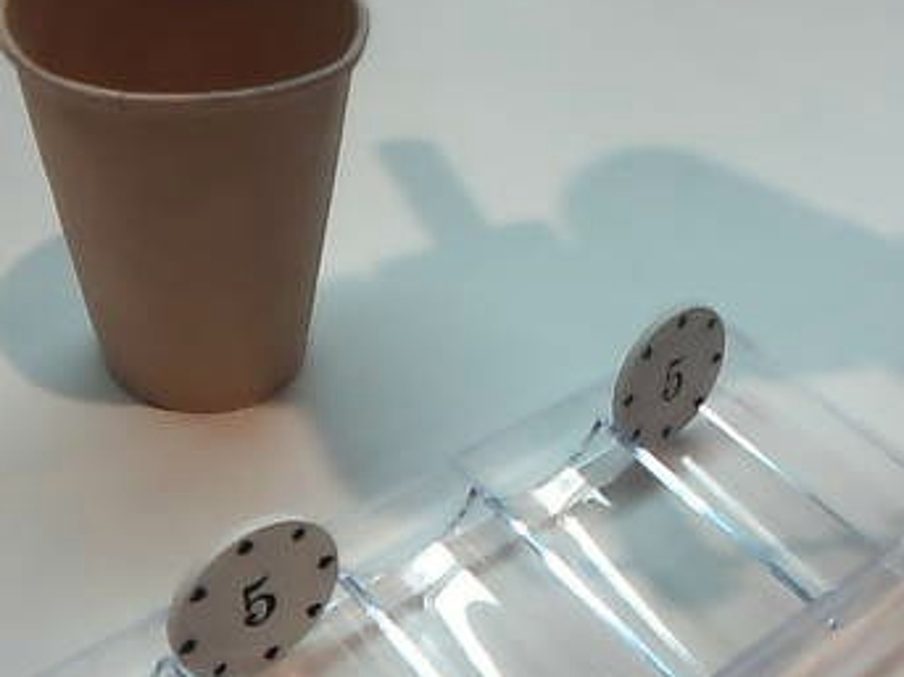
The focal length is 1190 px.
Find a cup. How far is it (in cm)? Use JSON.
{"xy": [185, 56], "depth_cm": 28.5}
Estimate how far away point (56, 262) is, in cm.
32.8
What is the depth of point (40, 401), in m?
0.292
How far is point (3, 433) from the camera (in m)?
0.284
